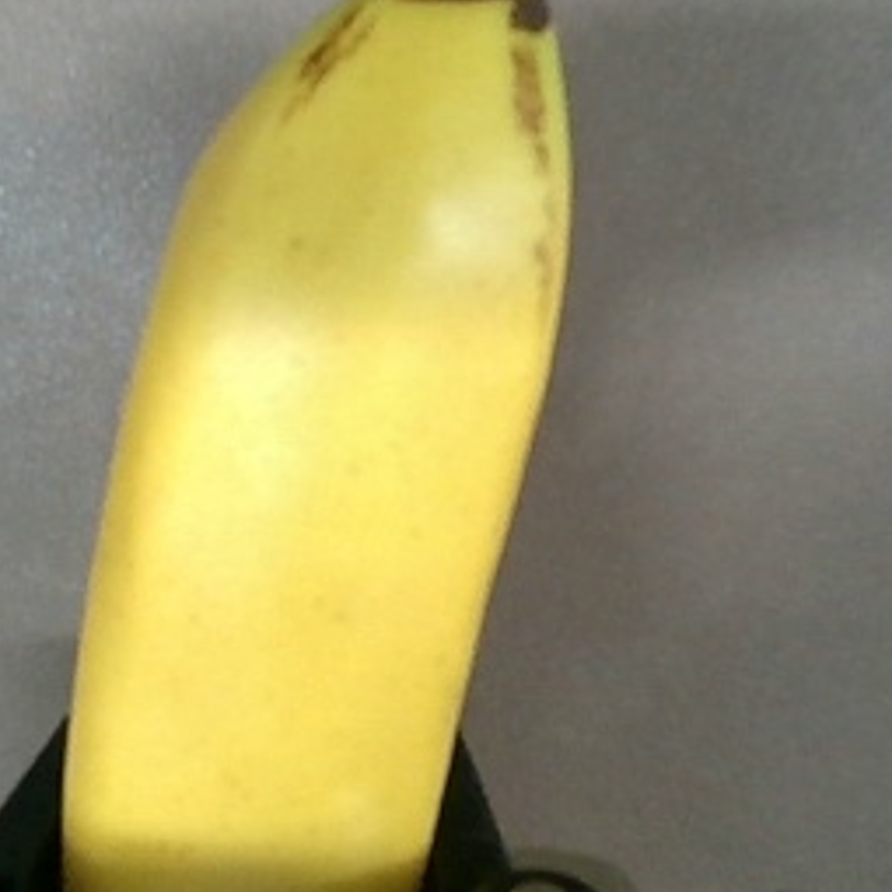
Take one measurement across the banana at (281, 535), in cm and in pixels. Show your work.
True size ~ 3.4 cm
Edges: (108, 499), (491, 579)
Size in the image = sqrt((491 - 108)**2 + (579 - 499)**2) = 391 px
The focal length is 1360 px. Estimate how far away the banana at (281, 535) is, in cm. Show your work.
Distance = focal length * true size / size in the image = 1360 * 3.4 / 391 = 11.8 cm
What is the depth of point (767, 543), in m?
0.170
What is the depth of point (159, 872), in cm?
11.7
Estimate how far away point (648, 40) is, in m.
0.164
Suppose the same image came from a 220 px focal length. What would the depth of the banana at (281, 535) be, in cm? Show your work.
Distance = focal length * true size / size in the image = 220 * 3.4 / 391 = 1.9 cm
